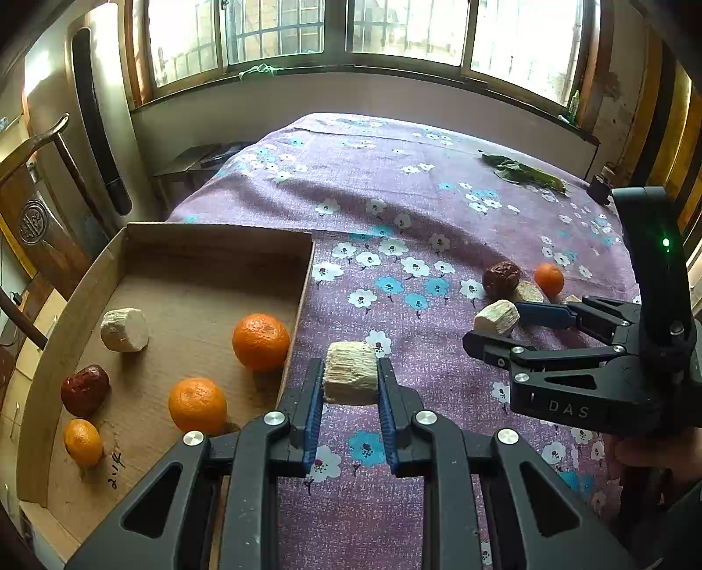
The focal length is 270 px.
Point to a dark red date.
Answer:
(85, 390)

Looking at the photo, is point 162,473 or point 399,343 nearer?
point 162,473

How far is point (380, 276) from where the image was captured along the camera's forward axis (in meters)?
0.23

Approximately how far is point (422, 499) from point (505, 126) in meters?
1.36

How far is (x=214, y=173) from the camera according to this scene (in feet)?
3.32

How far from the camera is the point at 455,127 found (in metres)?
0.98

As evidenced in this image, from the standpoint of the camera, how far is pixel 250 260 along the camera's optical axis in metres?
0.22

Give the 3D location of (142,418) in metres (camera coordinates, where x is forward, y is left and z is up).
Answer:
(0.127, 0.140, -0.083)

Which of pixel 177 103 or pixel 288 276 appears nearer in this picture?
pixel 288 276

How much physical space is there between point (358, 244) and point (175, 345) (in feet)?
0.59

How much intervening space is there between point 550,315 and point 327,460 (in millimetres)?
189

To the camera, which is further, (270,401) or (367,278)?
(367,278)

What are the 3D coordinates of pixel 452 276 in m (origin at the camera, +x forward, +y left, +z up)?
(0.230, -0.091, 0.018)

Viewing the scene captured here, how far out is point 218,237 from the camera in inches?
8.07

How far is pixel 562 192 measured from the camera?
386mm

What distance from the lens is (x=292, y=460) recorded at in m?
0.06

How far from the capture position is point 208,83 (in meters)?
0.94

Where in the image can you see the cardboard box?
[300,283]

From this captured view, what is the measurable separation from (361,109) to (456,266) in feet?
3.72
